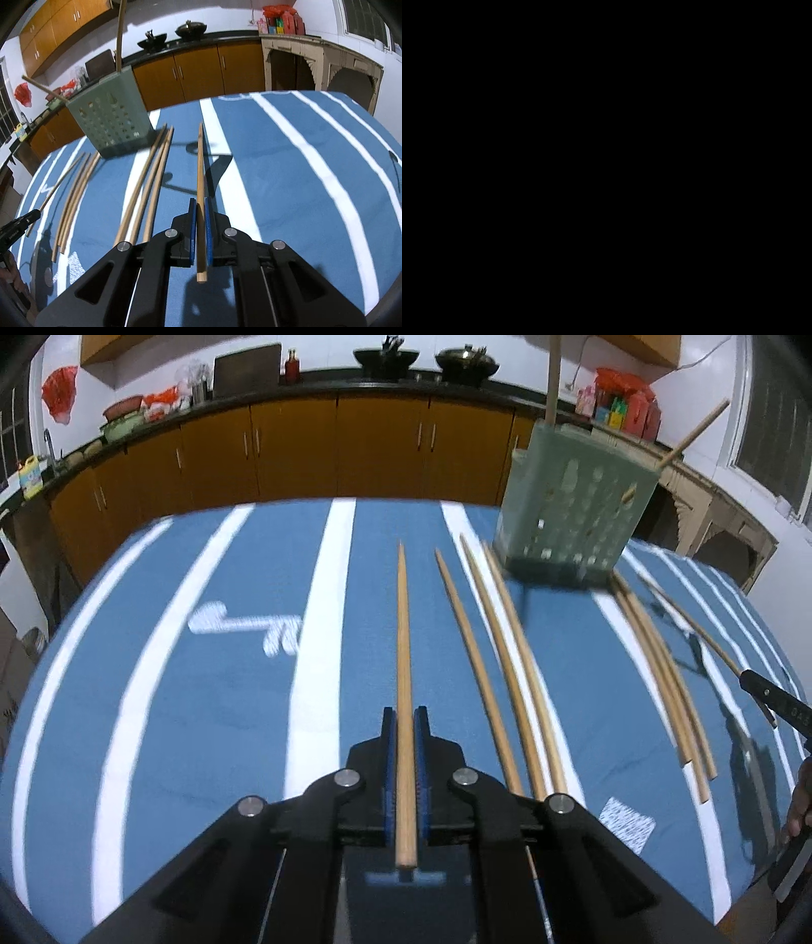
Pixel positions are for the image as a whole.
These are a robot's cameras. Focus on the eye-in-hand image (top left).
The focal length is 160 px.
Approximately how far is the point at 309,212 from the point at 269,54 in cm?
145.5

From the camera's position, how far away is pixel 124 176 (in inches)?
9.17

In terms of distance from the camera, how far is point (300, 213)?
13.7 centimetres

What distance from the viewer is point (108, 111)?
8.46 inches

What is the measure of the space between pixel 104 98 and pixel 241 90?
141.4 centimetres

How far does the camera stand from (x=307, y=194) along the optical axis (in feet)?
0.492

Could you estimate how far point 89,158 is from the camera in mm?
303

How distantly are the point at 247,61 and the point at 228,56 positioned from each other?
18.5cm

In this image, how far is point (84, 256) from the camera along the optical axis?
136mm

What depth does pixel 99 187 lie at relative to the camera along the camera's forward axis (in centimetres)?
22.6

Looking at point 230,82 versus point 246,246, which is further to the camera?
point 230,82

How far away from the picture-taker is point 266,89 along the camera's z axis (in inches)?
49.61

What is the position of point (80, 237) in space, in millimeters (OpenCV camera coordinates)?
(-179, 110, 158)

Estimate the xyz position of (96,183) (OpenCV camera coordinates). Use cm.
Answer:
(-18.9, 3.8, 23.3)

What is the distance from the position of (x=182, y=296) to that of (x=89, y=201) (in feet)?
0.680

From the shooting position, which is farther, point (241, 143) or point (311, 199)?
point (241, 143)

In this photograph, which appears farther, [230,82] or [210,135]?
[230,82]

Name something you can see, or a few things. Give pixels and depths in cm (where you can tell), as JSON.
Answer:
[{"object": "wooden chopstick", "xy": [200, 176]}, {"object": "green holder", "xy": [110, 125], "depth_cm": 23.5}]
